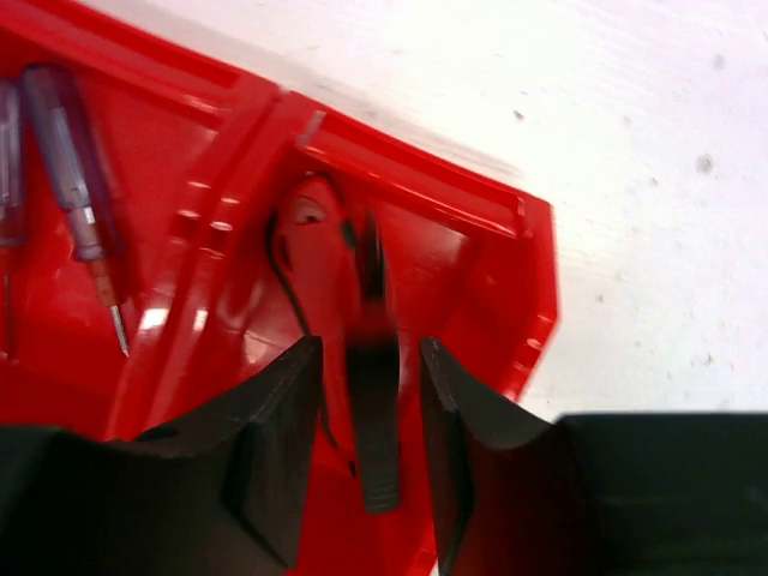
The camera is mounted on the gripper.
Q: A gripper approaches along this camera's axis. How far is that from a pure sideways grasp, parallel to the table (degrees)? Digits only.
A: 77
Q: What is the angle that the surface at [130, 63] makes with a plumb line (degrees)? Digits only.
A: 64
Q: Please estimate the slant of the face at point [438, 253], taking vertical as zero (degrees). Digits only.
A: 88
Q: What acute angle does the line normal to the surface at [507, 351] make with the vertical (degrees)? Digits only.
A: 83
